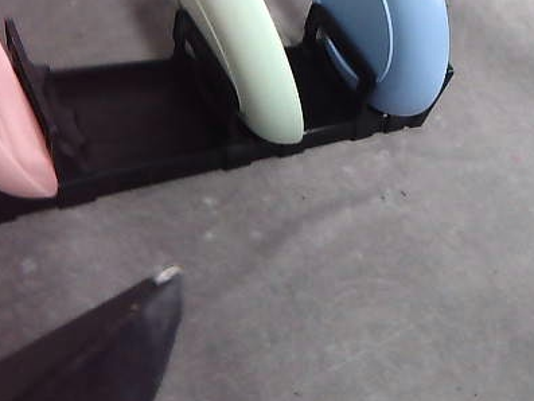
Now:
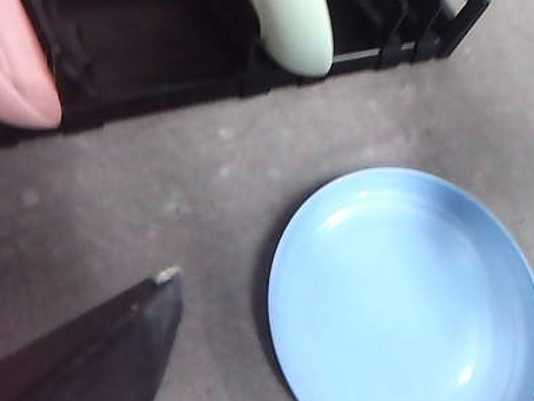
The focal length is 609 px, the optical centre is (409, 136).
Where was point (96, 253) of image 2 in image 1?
hidden
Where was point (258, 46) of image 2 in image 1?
[239, 120]
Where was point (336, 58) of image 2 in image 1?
[314, 129]
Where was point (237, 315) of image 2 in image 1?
[220, 369]
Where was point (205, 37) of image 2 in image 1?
[191, 115]
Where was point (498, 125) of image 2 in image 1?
[469, 184]
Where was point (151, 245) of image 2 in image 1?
hidden
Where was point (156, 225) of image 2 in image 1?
hidden
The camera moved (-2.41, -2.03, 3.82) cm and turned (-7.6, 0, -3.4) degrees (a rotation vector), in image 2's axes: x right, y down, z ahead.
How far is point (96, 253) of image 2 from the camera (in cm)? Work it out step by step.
Same point in image 1: hidden, so can't triangulate
Depth ≈ 35.3 cm
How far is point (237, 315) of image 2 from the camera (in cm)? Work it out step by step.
Same point in image 1: (220, 369)
Lens distortion: small
With the camera's turn undone = (220, 369) rotated by (7.6, 0, 3.4) degrees = (217, 269)
Parallax in y = 269 - 315 = -46 px
Pixels from centre = 269 - 136 = 133 px
Depth = (focal length × move down - pixels from centre × move ahead) / parallax = (609 × (-2.03) - 133 × 3.82) / (-46) = (-1236.27 - 508.06) / (-46) = -1744.33 / (-46) = 37.9 cm
